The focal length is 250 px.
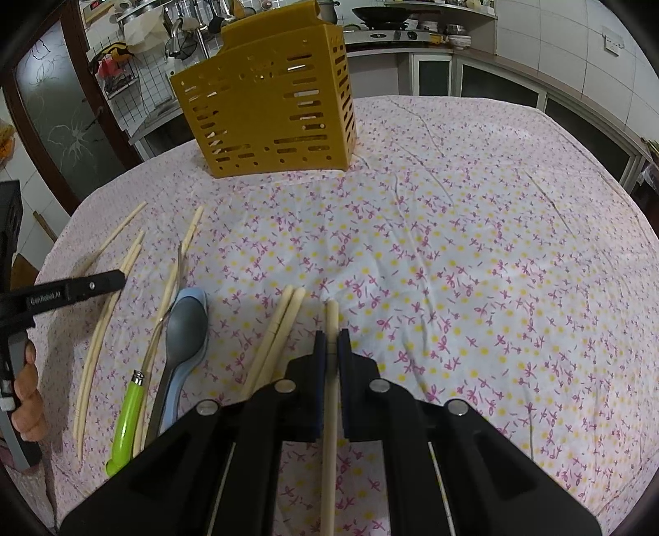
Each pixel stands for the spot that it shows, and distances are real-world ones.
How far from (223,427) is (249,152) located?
0.741ft

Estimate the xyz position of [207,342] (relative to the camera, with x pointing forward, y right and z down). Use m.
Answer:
(0.134, -0.073, 0.042)

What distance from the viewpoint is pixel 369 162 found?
0.21m

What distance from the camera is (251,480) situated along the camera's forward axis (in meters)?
0.04

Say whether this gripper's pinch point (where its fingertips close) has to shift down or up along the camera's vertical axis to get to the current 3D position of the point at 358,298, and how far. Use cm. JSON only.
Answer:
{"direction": "up", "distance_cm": 2.1}

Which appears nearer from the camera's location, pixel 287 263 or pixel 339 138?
pixel 287 263

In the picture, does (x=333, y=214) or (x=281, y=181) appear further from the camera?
(x=281, y=181)

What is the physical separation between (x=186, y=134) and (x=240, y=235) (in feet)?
2.96

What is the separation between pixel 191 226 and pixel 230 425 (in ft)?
0.61

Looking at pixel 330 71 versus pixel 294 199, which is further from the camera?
pixel 294 199

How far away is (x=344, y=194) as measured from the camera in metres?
0.19

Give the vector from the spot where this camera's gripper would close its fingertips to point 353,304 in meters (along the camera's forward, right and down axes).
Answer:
(0.007, 0.012, -0.019)

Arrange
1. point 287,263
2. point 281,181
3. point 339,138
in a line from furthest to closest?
point 281,181, point 339,138, point 287,263

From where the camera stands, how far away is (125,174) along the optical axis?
1.215 ft

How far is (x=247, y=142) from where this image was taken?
0.21 meters

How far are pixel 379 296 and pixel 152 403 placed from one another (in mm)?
157

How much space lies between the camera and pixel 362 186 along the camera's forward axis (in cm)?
19.2

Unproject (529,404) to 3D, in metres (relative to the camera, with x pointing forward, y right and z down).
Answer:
(0.084, 0.100, 0.067)

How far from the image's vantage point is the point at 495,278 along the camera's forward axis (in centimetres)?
12.8

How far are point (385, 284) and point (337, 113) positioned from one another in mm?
137

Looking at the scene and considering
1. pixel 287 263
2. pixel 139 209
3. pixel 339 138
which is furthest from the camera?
pixel 139 209

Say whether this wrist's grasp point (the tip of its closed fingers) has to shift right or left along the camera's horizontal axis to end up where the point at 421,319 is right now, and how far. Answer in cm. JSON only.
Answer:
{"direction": "right", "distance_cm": 4.6}

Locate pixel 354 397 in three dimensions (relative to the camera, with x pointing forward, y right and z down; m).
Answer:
(0.073, 0.008, 0.040)

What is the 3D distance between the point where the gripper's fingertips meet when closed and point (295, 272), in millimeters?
49

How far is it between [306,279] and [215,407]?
0.10 m

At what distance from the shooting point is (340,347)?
0.10 meters

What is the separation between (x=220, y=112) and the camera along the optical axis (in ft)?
0.59
